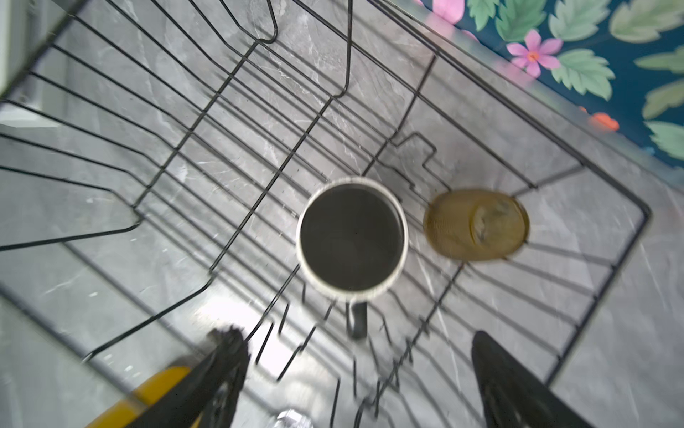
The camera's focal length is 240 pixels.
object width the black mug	7.7 centimetres
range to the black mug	16.8 centimetres
